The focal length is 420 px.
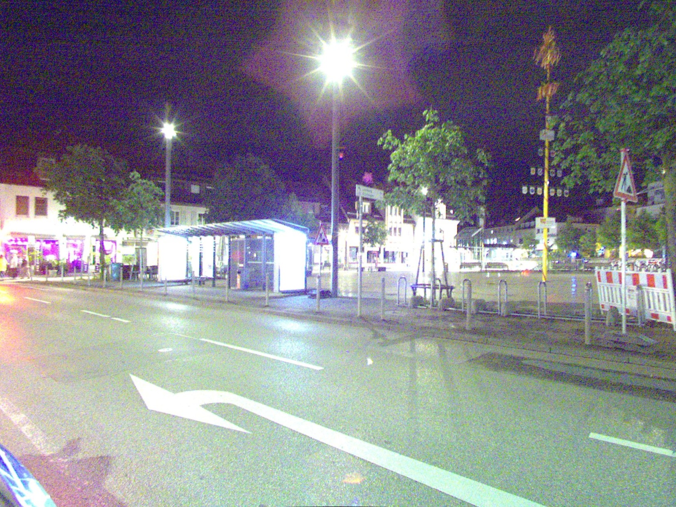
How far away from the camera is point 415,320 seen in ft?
30.8

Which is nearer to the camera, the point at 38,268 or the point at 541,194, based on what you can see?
the point at 541,194

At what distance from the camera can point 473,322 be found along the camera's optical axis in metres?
7.91

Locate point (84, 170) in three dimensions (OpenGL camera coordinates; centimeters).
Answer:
(-1535, 489, -2563)

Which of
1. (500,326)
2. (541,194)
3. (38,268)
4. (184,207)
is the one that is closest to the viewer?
(500,326)

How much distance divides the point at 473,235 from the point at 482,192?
37.0 meters

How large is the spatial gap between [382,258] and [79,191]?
39024mm

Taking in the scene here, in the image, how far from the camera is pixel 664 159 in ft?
29.9

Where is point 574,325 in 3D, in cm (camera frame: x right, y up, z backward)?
(463, -138, -822)

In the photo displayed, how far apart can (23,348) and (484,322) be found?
27.7ft

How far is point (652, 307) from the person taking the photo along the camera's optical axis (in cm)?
814

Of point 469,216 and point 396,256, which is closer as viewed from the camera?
point 469,216

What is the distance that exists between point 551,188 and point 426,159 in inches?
594

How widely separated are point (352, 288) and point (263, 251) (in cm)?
459

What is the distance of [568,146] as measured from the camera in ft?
27.8

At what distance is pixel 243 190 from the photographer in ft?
104

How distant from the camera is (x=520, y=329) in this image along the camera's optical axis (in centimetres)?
805

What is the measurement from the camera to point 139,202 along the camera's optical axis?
959 inches

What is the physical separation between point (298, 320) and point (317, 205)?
41818 mm

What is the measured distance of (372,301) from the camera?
42.0 feet

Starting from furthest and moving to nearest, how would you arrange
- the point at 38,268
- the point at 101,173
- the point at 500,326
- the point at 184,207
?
the point at 184,207 > the point at 38,268 > the point at 101,173 > the point at 500,326

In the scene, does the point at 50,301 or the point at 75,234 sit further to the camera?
the point at 75,234

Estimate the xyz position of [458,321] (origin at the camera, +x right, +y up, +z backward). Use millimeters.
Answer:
(2594, -1424, -9038)
